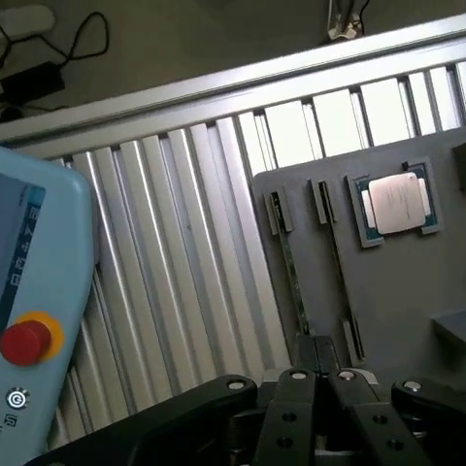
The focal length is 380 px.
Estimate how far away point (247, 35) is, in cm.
113.5
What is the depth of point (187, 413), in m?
0.089
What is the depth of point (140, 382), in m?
0.318
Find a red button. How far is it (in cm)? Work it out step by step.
Position in the image: (24, 342)
Opposite edges: (25, 321), (25, 365)
Size in pixels = 365 − 321 = 44 px
Real size ≈ 3.0 cm
Distance = focal length × real size ÷ size in pixels = 380 × 3.0 ÷ 44 = 25.9 cm
